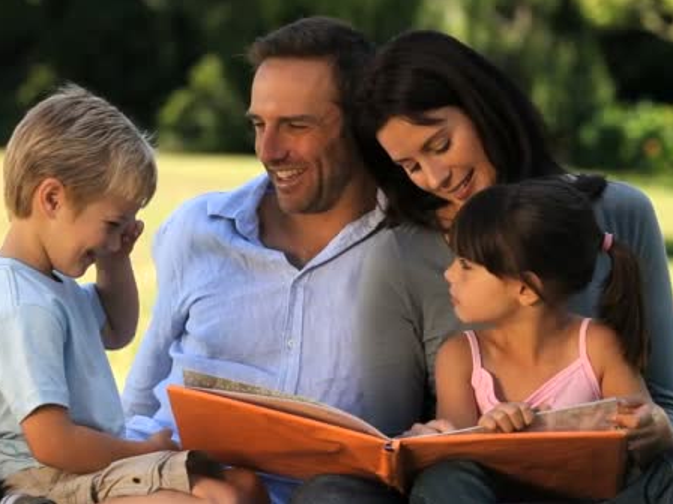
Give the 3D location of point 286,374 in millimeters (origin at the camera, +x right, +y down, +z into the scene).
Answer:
(-112, 273, 7024)

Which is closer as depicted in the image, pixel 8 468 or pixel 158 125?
pixel 8 468

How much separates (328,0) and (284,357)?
138 feet

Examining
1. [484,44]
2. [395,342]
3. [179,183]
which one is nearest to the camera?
[395,342]

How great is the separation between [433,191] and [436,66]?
0.28 m

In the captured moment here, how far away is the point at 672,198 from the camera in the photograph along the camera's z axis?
129ft

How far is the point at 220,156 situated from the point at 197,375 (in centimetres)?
5261

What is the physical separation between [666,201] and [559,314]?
32118 millimetres

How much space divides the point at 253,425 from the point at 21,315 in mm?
513

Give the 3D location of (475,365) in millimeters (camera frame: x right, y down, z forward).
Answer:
(275, 224, 6241)

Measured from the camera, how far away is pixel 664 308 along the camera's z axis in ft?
22.0

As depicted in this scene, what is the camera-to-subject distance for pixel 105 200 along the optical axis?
617 centimetres

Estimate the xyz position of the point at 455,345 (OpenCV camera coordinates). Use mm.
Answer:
(239, 188, 6319)

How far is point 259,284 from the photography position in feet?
23.5

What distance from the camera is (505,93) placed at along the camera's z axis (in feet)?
21.9

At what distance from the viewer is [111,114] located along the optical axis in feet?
20.6

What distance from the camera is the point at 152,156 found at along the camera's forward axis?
20.7 feet

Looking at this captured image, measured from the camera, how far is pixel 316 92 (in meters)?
7.15

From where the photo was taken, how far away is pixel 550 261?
5998 mm

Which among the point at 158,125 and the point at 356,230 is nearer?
the point at 356,230

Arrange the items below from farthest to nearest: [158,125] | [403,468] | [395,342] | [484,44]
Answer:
1. [158,125]
2. [484,44]
3. [395,342]
4. [403,468]

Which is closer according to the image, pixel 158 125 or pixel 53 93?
pixel 53 93

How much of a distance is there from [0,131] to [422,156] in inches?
2373
